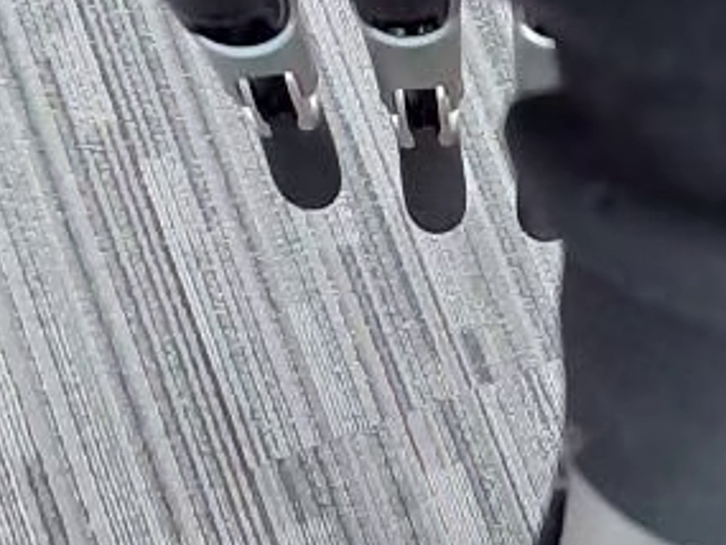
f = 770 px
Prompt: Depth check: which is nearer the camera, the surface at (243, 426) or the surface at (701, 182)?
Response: The surface at (701, 182)

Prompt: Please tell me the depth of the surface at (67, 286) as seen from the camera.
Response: ~59.9 centimetres

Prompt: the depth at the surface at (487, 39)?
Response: ~71.6 centimetres

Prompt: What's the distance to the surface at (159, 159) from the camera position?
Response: ~63.8 centimetres

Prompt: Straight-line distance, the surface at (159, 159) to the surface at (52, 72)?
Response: ~9.4 centimetres

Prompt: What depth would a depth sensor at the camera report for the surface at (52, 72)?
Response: ~64.6 centimetres

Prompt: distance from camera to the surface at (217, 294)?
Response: ~61.3 centimetres

